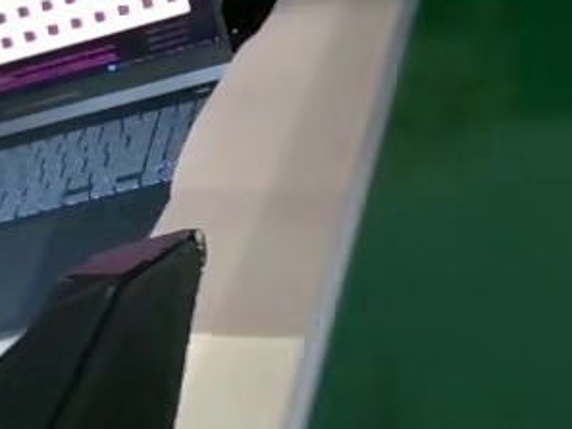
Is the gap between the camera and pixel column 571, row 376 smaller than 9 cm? No.
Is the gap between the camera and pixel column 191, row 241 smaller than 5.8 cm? No.
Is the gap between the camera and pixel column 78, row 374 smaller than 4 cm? No.
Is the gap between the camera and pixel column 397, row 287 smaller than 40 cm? Yes.
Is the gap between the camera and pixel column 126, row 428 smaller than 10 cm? Yes.
